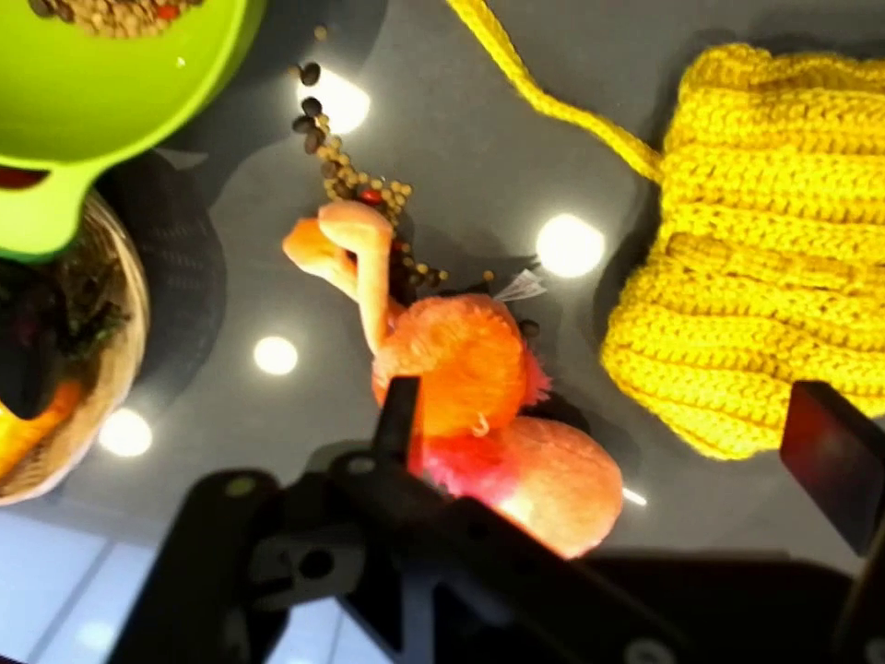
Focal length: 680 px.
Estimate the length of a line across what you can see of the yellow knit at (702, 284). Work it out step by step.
Real span ≈ 18.8 cm
Edges: (684, 438), (731, 44)
Span in the image = √((731 − 684)² + (438 − 44)²) = 397 px
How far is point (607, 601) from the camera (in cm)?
7.6
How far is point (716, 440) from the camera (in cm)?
34.2
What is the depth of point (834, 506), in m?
0.14
